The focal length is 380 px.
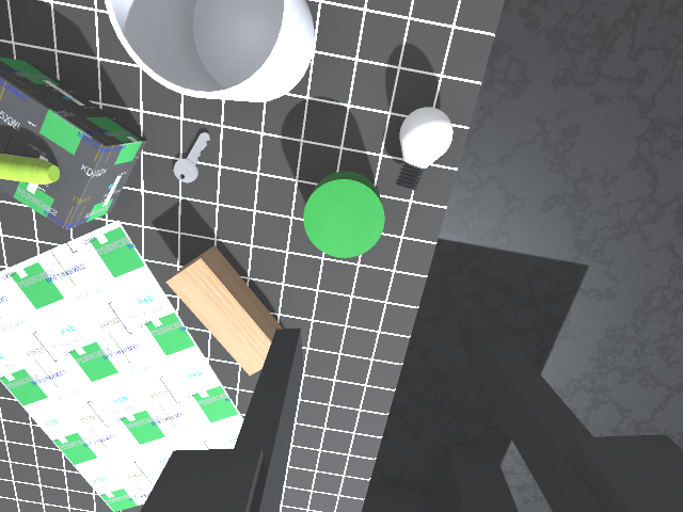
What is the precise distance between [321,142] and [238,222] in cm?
9.5

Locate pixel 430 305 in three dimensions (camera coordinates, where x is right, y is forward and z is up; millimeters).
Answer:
(289, 1243, -161)

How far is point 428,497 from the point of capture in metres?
1.521

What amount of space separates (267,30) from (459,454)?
151.8 cm

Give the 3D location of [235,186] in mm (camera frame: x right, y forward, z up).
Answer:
(-85, 305, 56)

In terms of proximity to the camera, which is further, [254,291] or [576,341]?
[576,341]

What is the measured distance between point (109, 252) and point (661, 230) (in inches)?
54.74

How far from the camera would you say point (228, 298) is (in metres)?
0.307

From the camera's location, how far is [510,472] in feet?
4.872

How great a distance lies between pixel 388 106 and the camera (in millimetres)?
279

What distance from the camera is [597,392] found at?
4.383ft

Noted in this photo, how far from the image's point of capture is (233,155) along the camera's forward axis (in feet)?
0.973

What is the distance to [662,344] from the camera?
1.258 m

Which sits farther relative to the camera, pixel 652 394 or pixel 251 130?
pixel 652 394

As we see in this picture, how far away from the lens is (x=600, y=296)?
3.958 feet

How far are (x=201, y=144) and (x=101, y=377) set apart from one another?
0.843ft

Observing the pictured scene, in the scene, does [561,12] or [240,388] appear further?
[561,12]
